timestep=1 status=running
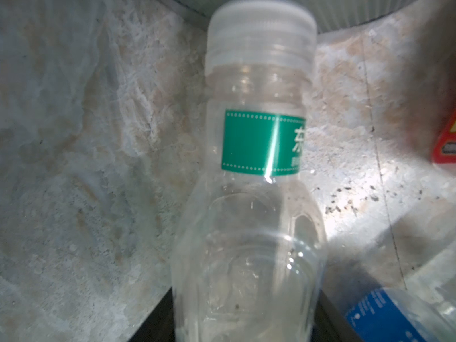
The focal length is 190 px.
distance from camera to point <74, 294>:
14.4 centimeters
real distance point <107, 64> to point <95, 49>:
0.8 centimeters
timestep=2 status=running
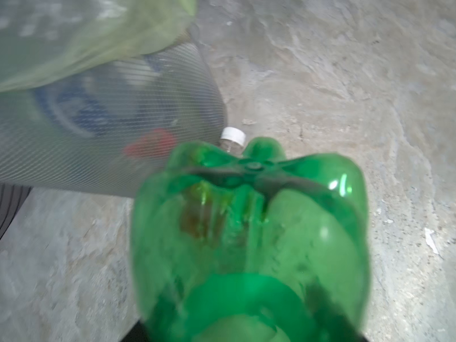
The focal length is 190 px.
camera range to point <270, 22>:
31.1 centimeters
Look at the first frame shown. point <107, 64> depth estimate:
10.7 centimeters
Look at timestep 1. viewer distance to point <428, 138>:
9.5 centimeters
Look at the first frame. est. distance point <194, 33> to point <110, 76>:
5.0 centimeters
